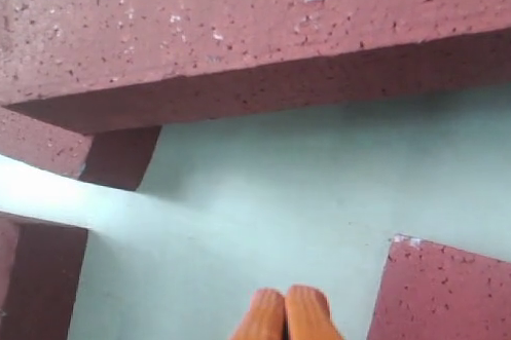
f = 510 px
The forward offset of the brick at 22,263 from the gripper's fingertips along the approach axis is 12.3 centimetres.
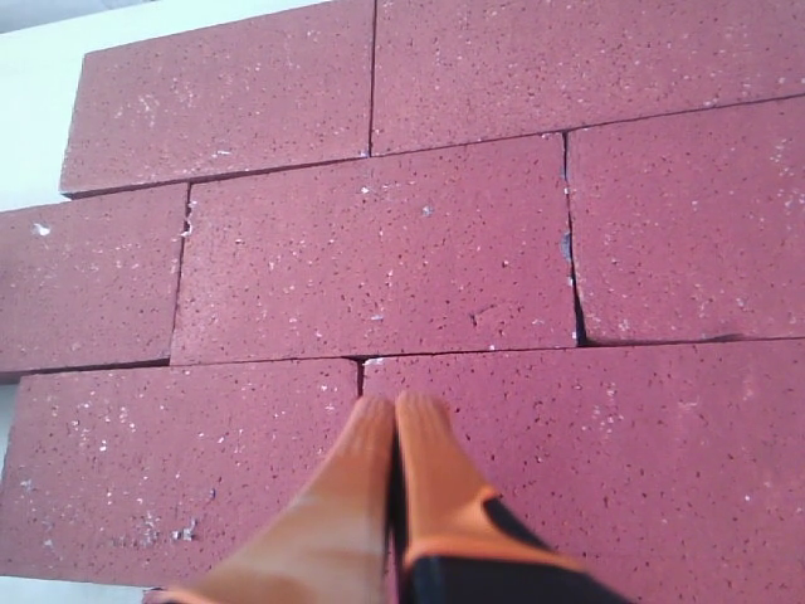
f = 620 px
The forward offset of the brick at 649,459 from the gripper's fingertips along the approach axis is 13.1 centimetres.
